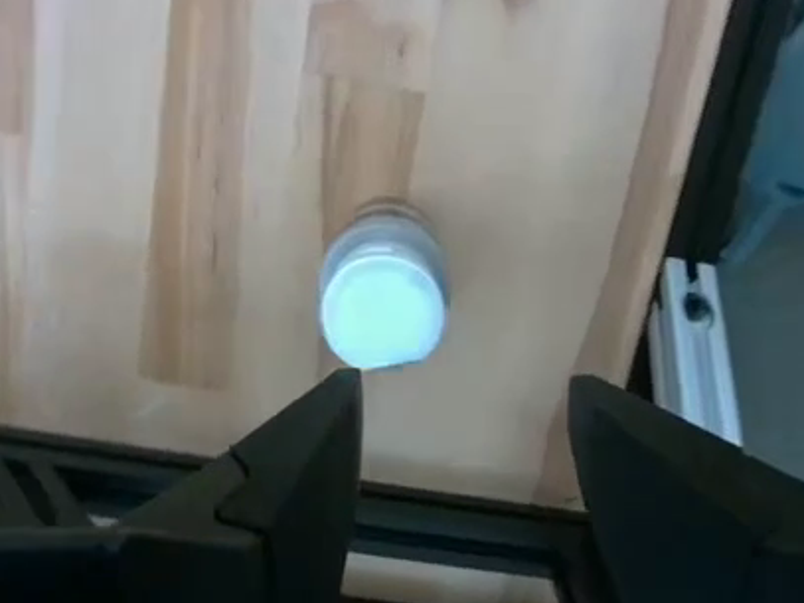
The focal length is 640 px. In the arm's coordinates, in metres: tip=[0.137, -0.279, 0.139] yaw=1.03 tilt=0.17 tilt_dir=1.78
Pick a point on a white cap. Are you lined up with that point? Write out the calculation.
White cap: pixel (384, 307)
Spot straight below the gripper: (437, 341)
Gap right in the image ≈ -0.011 m
Gap up in the image ≈ 0.007 m
Image right, in the arm's axes = (cos(yaw), sin(yaw)) = (cos(1.03), sin(1.03)) = (0.515, 0.857)
Image up, in the arm's axes = (-sin(yaw), cos(yaw)) = (-0.857, 0.515)
Move = gap right × image right + gap up × image up = -0.011 × (0.515, 0.857) + 0.007 × (-0.857, 0.515) = (-0.012, -0.006) m
Goal = tip + move = (0.137, -0.279) + (-0.012, -0.006) = (0.125, -0.285) m
Distance to move = √((-0.012)² + (-0.006)²) = 0.013 m
Lined up (within 0.02 m)? 0.013 < 0.02, so yes
